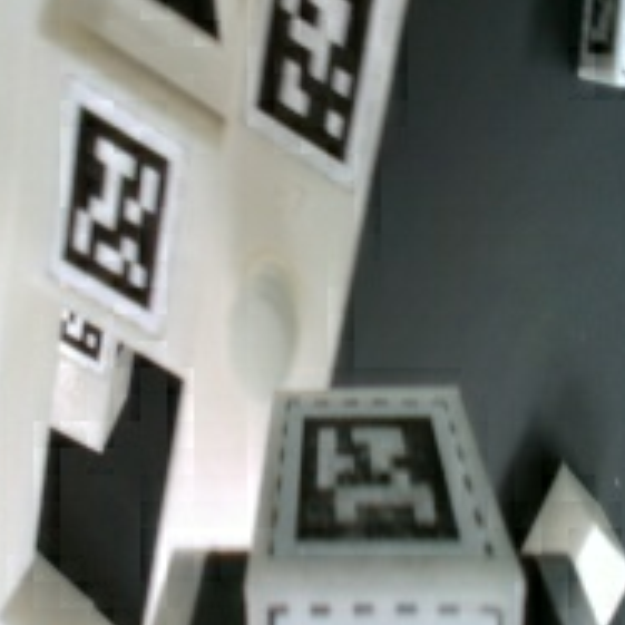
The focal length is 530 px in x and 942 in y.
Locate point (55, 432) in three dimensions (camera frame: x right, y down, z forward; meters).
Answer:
(-0.112, 0.029, 0.235)

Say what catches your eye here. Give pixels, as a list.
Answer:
- held block (372, 482)

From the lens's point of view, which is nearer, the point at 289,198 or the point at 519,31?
the point at 289,198

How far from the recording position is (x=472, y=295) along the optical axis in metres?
0.214

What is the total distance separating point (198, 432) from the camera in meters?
0.119

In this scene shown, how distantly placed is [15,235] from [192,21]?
0.106 metres

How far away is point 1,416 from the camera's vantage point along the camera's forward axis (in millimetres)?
124

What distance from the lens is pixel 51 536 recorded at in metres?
0.244

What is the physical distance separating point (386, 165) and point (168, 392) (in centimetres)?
10.7

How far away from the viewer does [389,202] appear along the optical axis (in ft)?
0.690

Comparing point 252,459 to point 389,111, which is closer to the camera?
point 252,459

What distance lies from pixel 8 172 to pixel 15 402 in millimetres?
34

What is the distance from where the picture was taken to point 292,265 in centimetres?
11.3

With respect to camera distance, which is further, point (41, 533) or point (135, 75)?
point (41, 533)

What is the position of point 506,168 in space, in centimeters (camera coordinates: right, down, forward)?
(7.6, -3.2, 20.5)

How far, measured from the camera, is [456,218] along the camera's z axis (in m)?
0.210

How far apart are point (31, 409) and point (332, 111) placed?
0.089m

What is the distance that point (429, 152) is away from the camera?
8.11 inches
